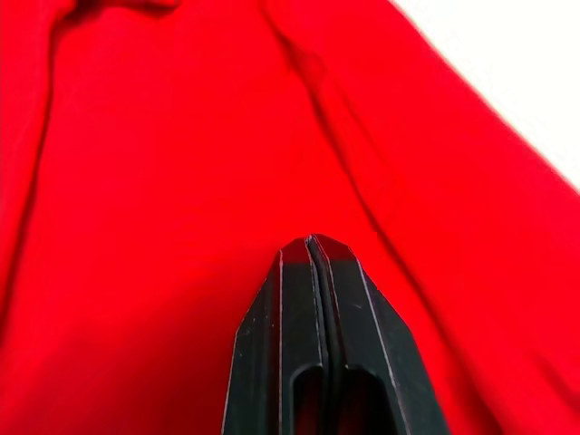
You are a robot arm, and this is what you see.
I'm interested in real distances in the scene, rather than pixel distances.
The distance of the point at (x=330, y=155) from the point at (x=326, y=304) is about 0.065 m.
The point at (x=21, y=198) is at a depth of 0.104 m.
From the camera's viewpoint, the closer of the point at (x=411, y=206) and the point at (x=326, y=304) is the point at (x=326, y=304).
